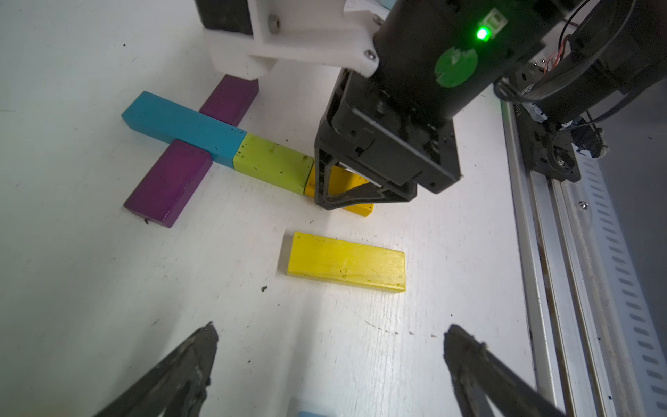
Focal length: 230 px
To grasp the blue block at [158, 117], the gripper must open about 28 mm.
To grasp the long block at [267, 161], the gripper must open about 31 mm.
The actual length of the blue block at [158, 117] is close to 90 mm.
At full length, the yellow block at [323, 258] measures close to 89 mm.
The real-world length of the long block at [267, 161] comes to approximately 60 mm.
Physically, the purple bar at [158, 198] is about 60 mm in length.
